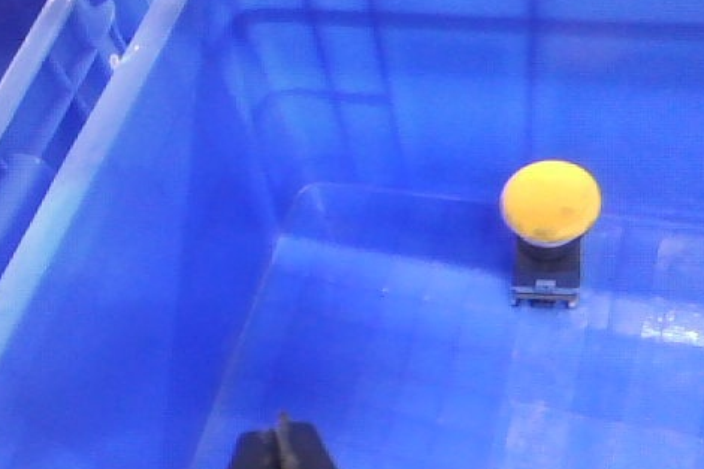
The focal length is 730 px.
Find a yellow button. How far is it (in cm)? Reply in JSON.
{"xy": [553, 196], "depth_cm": 28.7}
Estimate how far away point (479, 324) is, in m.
0.35
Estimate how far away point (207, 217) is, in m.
0.33
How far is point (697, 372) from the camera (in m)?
0.31
